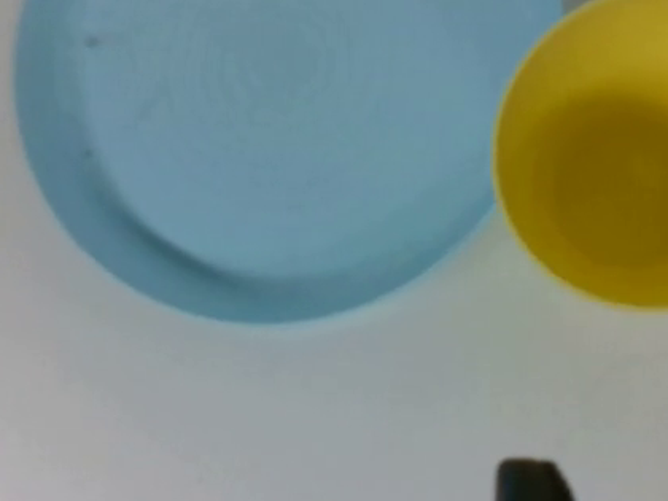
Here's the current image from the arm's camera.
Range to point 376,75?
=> 32.9 cm
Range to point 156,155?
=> 34.6 cm
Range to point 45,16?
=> 35.8 cm
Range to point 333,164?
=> 33.1 cm
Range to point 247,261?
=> 33.6 cm
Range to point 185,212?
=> 34.3 cm
